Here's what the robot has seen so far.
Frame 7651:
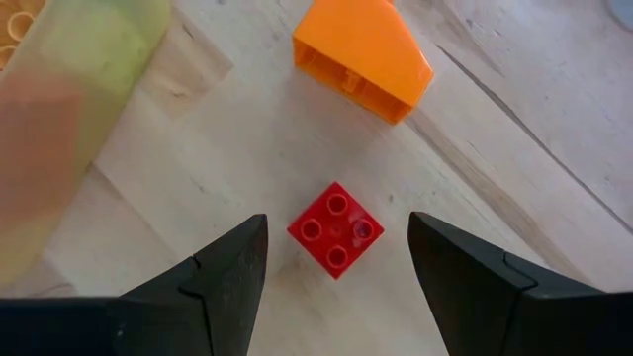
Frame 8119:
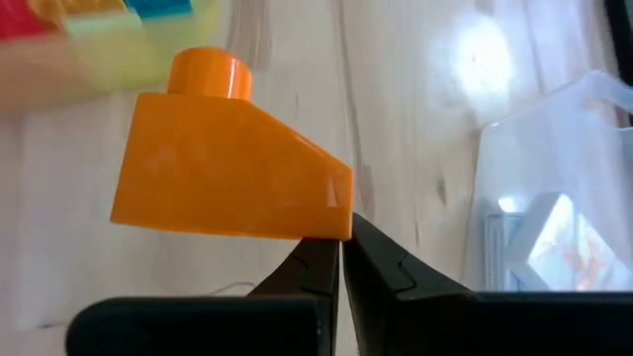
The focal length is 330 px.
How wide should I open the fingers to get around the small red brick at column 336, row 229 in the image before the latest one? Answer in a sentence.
Side to side, the width of the small red brick at column 336, row 229 in the image before the latest one is about 3.2 cm.
